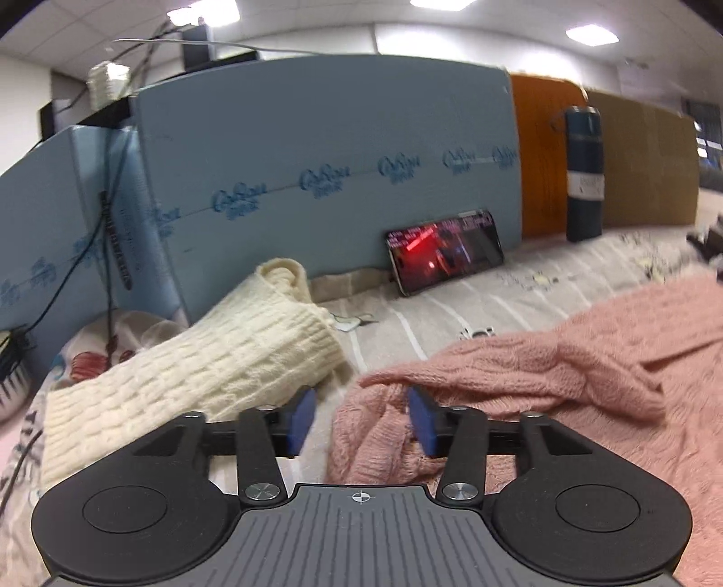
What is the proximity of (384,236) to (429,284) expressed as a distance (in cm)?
7.4

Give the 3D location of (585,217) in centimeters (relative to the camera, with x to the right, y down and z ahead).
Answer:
(34.7, -14.4, 42.8)

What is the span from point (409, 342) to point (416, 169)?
0.205 meters

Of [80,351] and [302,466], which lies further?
[80,351]

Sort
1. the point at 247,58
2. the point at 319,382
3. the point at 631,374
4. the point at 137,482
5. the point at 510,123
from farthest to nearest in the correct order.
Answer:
1. the point at 510,123
2. the point at 247,58
3. the point at 319,382
4. the point at 631,374
5. the point at 137,482

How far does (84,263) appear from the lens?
10.17 inches

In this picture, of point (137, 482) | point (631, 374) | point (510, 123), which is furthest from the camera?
point (510, 123)

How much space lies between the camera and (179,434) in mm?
83

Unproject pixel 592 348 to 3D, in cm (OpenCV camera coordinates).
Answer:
(14.3, 2.4, 17.4)

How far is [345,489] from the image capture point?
0.062 metres

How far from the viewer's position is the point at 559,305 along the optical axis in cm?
27.1

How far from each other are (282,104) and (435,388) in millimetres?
280

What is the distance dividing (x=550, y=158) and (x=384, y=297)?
1.244 feet

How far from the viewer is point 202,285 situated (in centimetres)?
30.2

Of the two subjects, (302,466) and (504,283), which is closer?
(302,466)

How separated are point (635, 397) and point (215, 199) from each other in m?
0.358

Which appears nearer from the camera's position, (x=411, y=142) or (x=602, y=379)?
(x=602, y=379)

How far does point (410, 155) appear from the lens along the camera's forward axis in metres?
0.343

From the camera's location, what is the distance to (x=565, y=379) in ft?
0.555

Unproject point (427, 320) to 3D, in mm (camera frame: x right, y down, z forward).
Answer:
(55, 9, 287)

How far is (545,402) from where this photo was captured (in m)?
0.163

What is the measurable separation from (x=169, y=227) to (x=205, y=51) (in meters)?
0.212

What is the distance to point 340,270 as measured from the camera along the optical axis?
1.175ft
